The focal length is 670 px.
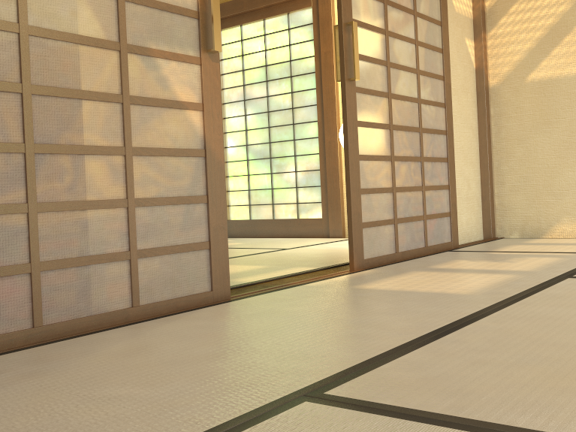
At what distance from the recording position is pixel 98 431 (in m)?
1.21

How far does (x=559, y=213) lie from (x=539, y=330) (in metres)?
3.30

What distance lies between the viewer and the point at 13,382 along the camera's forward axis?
1588 mm

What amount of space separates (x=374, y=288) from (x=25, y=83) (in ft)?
5.08

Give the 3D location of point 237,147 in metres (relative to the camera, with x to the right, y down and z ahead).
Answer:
(-0.51, -0.69, 6.74)

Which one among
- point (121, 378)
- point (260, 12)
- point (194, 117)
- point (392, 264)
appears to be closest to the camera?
point (121, 378)

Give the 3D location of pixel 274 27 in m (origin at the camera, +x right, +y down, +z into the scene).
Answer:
(-0.13, -1.82, 6.37)

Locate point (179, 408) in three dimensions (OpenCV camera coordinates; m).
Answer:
(-0.21, 0.38, 1.32)

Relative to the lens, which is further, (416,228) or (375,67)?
(416,228)

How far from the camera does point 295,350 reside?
5.76ft

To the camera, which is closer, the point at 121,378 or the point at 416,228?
the point at 121,378

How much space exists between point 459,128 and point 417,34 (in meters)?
0.96

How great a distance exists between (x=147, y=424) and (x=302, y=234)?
5.04m

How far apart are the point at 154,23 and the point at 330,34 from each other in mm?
3691

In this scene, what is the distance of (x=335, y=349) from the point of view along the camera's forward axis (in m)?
1.74

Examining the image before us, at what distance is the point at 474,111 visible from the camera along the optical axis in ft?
16.5

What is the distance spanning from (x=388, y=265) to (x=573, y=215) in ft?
6.43

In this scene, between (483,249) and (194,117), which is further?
(483,249)

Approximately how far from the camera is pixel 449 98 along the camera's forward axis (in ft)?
14.5

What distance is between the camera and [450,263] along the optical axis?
355cm

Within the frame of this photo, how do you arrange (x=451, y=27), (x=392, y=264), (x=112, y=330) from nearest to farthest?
(x=112, y=330) → (x=392, y=264) → (x=451, y=27)

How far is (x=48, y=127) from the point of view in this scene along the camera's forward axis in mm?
2080

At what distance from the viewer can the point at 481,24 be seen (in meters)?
5.02
